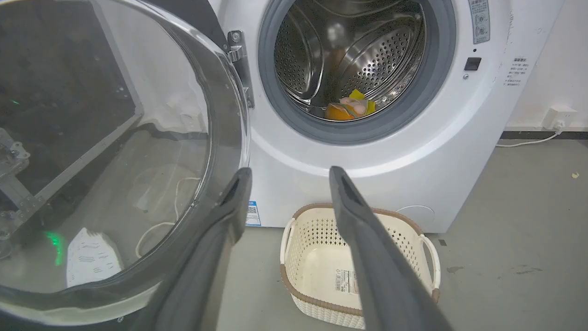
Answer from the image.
Query: How far is the spot at pixel 525,212 from me, looking through this camera?
Result: Roughly 704 mm.
Query: Depth reading at the spot at pixel 517,279?
Result: Estimated at 550 mm.
Query: Pick the farther one: the spot at pixel 431,35 or the spot at pixel 528,299.
Result: The spot at pixel 528,299 lies farther out.
Query: From the camera's point of view, which is nearer: the spot at pixel 450,180 or the spot at pixel 398,29?
Result: The spot at pixel 450,180, I think.
Query: Tell me the distance from the viewpoint to the spot at pixel 439,175.
Result: I'd say 508 mm.
Query: How far do you reckon the spot at pixel 525,212 is from the spot at pixel 398,29?
Result: ~710 mm
Query: Estimate the real-world distance between the spot at pixel 517,279 and the spot at pixel 431,35.
Result: Roughly 635 mm in a straight line.
